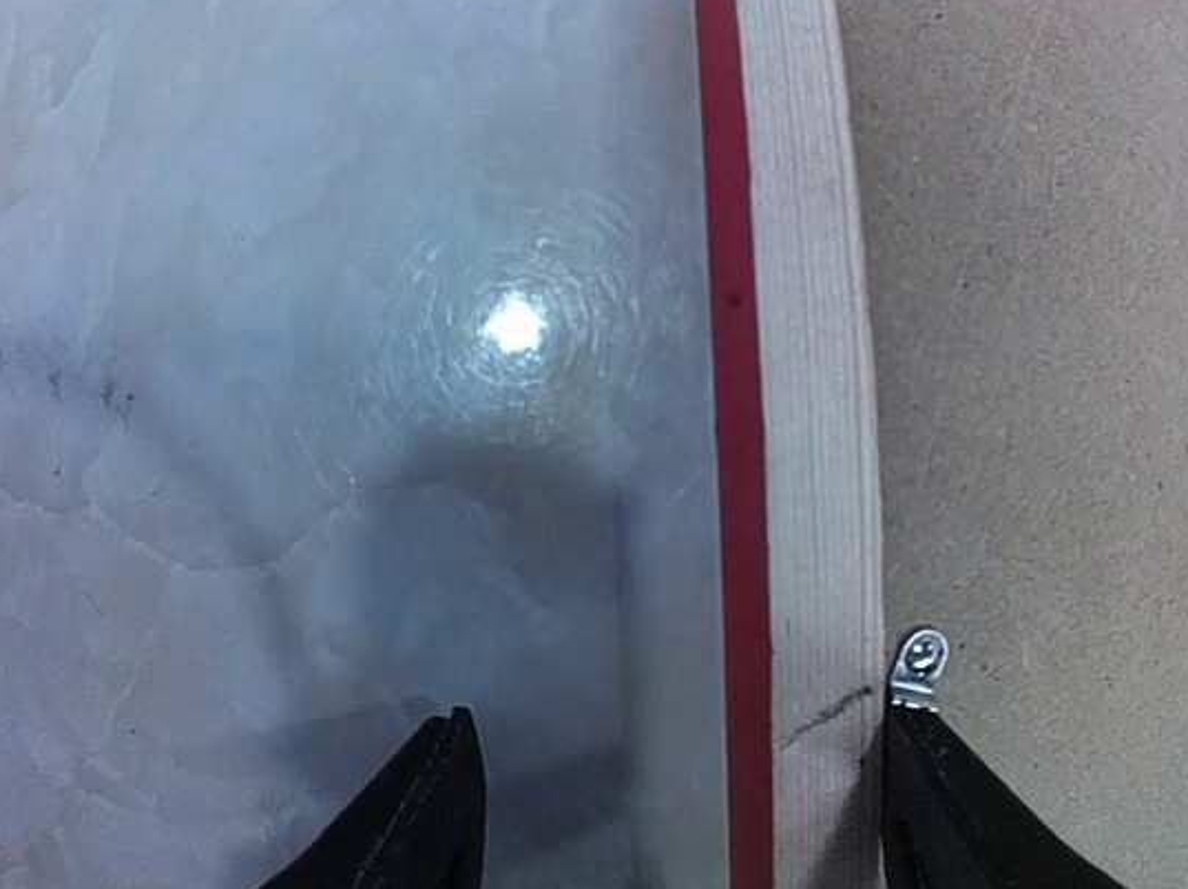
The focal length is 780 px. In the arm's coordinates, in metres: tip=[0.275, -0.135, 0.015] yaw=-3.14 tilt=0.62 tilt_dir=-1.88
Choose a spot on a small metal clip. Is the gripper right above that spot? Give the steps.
Small metal clip: pixel (923, 653)
Spot straight below the gripper: (663, 730)
Gap right in the picture ≈ 0.038 m
Gap up in the picture ≈ 0.009 m
Picture right, in the arm's axes = (cos(yaw), sin(yaw)) = (cos(-3.14), sin(-3.14)) = (-1.000, -0.002)
Picture up, in the arm's axes = (-sin(yaw), cos(yaw)) = (0.002, -1.000)
Move = gap right × picture right + gap up × picture up = 0.038 × (-1.000, -0.002) + 0.009 × (0.002, -1.000) = (-0.038, -0.009) m
New position = tip + move = (0.275, -0.135) + (-0.038, -0.009) = (0.237, -0.144) m
Distance to move = √((-0.038)² + (-0.009)²) = 0.039 m
Lined up (within 0.02 m)? 0.039 ≥ 0.02, so no
